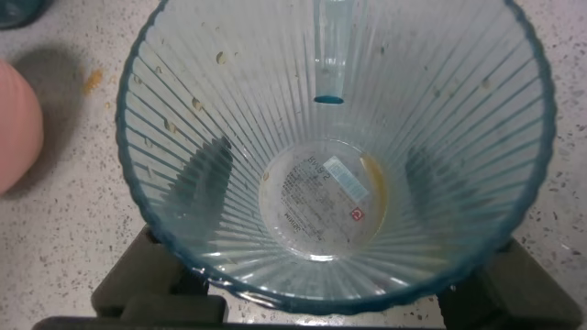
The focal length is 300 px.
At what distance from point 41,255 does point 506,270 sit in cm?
30.9

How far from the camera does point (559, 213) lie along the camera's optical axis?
0.520 ft

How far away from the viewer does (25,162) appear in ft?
0.778

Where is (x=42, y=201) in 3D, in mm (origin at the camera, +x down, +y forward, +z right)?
(28, 253, -213)

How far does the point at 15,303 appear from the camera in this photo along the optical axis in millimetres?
235

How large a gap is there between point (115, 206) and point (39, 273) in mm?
83

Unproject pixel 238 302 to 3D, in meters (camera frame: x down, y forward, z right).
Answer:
(0.087, 0.191, -0.034)

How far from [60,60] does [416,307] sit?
1.216 ft

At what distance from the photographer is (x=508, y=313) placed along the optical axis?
65 mm

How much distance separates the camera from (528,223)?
0.161m

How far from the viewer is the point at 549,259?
6.11 inches

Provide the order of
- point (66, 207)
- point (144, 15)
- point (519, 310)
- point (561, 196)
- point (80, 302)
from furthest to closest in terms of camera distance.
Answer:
point (144, 15)
point (66, 207)
point (80, 302)
point (561, 196)
point (519, 310)

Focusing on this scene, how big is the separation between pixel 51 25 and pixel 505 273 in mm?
419

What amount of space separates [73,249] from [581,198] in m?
0.339

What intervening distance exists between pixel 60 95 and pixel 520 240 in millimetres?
377

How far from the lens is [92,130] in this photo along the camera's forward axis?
0.256m

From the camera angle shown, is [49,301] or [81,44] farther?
[81,44]

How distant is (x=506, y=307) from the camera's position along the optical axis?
6.6cm

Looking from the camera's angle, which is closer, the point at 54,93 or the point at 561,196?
the point at 561,196

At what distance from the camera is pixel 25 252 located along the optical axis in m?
0.245

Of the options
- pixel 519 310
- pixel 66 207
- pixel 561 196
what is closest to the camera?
pixel 519 310

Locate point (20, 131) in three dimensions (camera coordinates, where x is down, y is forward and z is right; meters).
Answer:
(-0.028, 0.224, -0.206)

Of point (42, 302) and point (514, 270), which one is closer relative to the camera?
point (514, 270)
